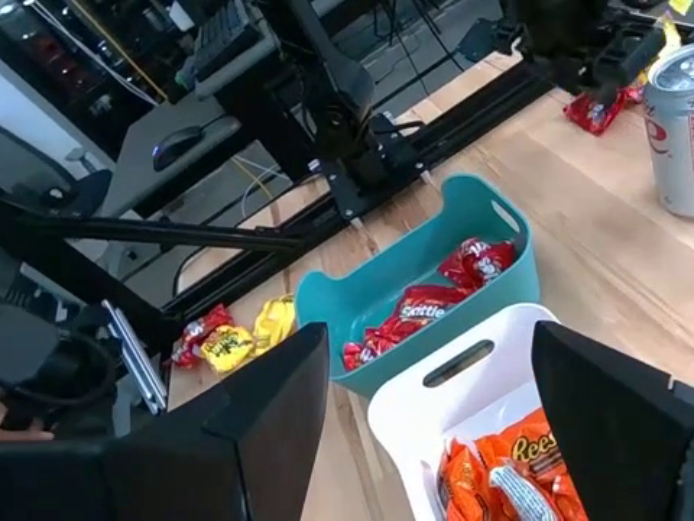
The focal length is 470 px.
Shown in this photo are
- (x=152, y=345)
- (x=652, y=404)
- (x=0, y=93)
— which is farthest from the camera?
(x=0, y=93)

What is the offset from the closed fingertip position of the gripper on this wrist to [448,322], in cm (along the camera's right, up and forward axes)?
(5.2, -2.6, 22.6)

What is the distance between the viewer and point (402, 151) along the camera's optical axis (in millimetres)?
606

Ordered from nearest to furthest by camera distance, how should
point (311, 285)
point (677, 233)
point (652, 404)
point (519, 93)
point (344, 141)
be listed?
point (652, 404)
point (677, 233)
point (311, 285)
point (344, 141)
point (519, 93)

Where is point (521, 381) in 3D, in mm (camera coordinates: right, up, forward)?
(130, -90, 338)

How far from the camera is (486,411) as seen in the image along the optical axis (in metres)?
0.35

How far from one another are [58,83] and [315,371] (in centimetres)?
382.6

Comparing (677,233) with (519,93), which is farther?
(519,93)

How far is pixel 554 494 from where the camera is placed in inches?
10.51

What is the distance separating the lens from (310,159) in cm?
104.0

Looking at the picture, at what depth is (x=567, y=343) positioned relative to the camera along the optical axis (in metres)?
0.09

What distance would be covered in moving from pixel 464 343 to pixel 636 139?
1.004 ft

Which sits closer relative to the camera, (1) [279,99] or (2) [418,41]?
(1) [279,99]

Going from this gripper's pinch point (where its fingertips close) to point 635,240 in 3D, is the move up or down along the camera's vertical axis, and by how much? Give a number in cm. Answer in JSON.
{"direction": "up", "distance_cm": 3.5}

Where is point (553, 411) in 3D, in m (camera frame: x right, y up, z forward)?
(0.042, -0.031, 0.091)

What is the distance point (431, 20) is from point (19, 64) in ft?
8.38

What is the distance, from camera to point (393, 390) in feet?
1.05

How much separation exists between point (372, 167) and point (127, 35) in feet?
9.30

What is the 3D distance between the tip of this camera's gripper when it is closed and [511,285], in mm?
244

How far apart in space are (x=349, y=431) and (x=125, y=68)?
3.20 m

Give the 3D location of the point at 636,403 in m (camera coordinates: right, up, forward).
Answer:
(0.042, -0.021, 0.064)

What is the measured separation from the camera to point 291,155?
103.4 cm

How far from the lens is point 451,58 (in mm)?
2612

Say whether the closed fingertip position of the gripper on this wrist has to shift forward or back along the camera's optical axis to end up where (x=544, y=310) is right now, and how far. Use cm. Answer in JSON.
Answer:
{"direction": "forward", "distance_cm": 17.9}

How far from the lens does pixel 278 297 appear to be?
606mm

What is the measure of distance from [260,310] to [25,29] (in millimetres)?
3400

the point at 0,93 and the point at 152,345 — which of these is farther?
the point at 0,93
